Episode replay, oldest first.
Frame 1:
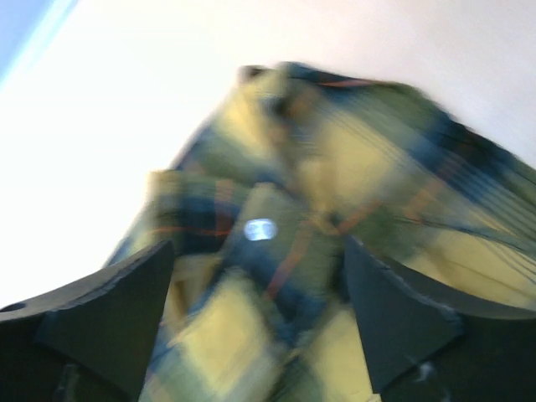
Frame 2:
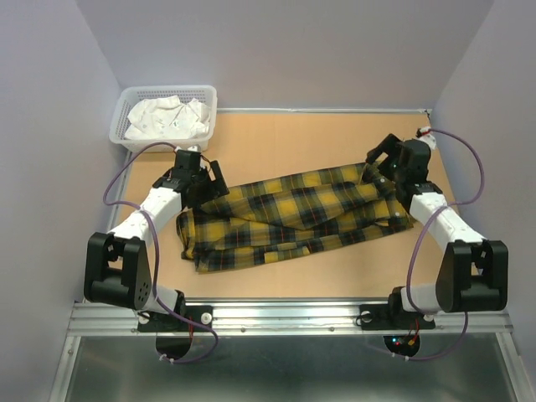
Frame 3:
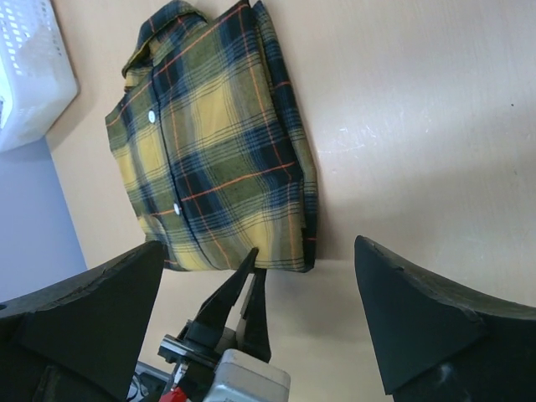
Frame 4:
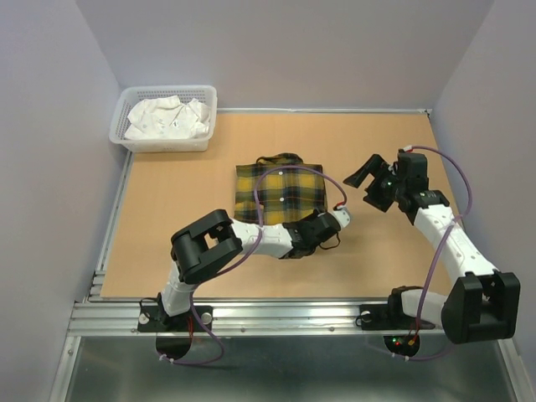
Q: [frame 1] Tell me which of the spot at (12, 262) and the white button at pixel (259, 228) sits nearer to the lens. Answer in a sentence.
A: Of the spot at (12, 262) and the white button at pixel (259, 228), the one in front from the camera's view is the white button at pixel (259, 228).
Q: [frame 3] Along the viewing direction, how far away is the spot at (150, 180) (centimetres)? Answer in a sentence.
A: The z-distance from the camera to the spot at (150, 180) is 40.0 centimeters.
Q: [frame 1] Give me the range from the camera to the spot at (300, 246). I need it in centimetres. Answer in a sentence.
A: From where the picture was taken, the spot at (300, 246) is about 18.6 centimeters away.
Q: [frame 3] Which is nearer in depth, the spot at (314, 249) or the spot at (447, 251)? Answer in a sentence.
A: From the camera's viewpoint, the closer of the spot at (314, 249) and the spot at (447, 251) is the spot at (447, 251).
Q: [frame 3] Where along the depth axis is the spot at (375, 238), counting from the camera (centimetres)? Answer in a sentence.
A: From the lens, the spot at (375, 238) is about 27.0 centimeters away.
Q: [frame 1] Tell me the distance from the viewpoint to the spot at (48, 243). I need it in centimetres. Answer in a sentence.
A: Relative to the camera, the spot at (48, 243) sits at a depth of 35.3 centimeters.
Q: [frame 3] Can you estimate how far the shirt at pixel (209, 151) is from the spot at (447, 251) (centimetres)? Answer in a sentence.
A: The distance of the spot at (447, 251) from the shirt at pixel (209, 151) is about 21.6 centimeters.
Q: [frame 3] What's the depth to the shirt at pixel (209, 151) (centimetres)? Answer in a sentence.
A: The shirt at pixel (209, 151) appears at a camera distance of 32.0 centimeters.
